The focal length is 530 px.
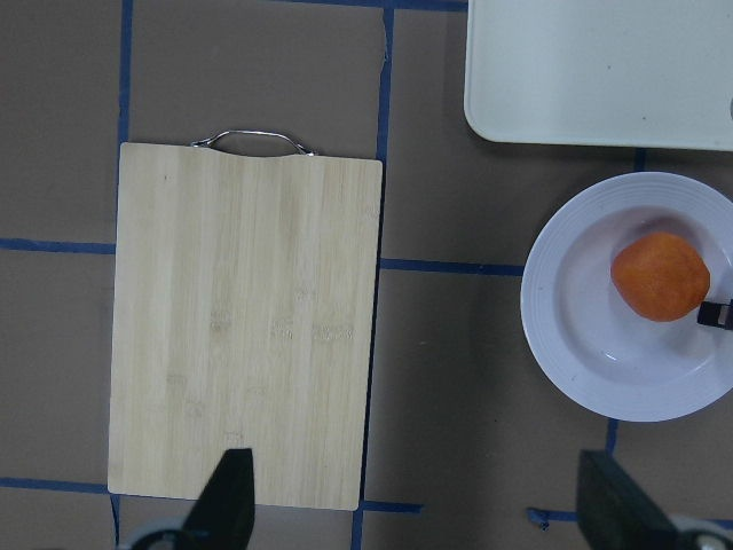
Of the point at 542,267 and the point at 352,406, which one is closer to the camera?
the point at 542,267

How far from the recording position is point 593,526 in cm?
13.7

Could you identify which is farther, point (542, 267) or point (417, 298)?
point (417, 298)

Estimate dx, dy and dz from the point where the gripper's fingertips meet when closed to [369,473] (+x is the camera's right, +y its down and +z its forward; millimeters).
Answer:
(-13, 135, 359)

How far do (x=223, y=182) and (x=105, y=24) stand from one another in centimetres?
18.2

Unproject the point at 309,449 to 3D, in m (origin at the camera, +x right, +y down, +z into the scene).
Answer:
(-0.057, 0.165, 0.509)

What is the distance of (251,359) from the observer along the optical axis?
1.653 ft

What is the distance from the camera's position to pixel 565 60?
0.486 m

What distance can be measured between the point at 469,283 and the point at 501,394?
113 mm

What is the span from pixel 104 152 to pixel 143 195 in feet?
0.182

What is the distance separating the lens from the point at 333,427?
508 millimetres

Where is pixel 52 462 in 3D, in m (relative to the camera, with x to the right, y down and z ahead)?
(-0.313, 0.182, 0.521)

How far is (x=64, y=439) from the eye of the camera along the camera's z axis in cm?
52.0

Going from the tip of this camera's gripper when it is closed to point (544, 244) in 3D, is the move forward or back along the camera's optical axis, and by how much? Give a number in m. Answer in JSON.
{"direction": "forward", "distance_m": 0.310}

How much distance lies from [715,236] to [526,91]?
0.215m

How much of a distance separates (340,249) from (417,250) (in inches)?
2.86

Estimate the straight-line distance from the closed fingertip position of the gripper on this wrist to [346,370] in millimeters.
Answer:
348

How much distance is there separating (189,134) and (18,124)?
162 millimetres

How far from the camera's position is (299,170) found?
1.617ft

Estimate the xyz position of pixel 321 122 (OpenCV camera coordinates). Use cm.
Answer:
(-4.5, -14.5, 49.5)

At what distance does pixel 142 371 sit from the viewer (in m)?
0.506

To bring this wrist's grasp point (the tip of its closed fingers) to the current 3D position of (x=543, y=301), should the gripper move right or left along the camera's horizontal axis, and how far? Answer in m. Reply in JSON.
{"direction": "right", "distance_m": 0.144}

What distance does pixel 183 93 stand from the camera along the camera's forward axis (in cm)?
49.4

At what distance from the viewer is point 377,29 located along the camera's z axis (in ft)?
1.602
